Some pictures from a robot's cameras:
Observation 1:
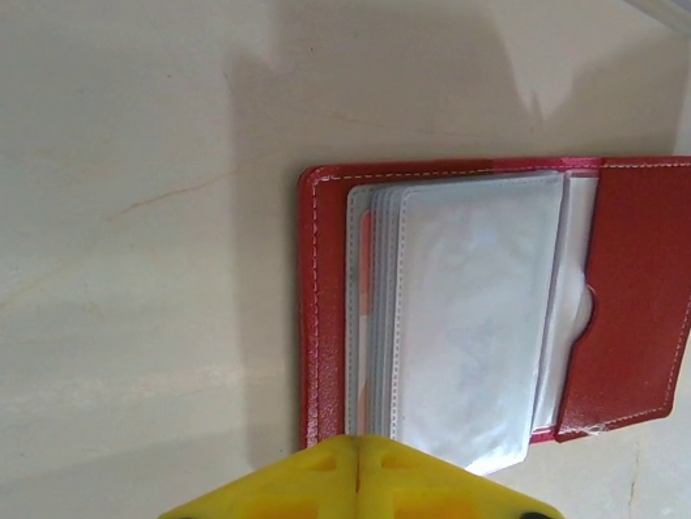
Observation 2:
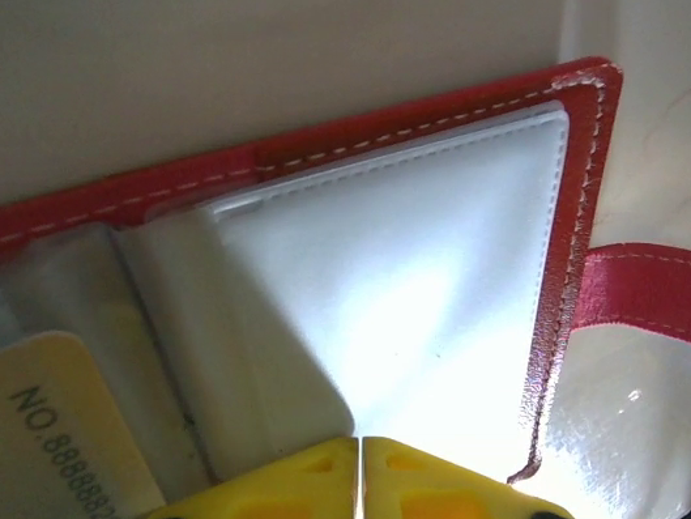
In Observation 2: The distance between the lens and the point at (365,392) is 8.5 cm.
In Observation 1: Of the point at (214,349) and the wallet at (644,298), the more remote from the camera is the wallet at (644,298).
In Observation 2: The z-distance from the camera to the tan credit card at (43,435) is 5.4 cm.
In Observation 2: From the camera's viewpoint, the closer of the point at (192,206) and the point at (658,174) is the point at (192,206).
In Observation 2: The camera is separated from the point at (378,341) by 8.1 cm.
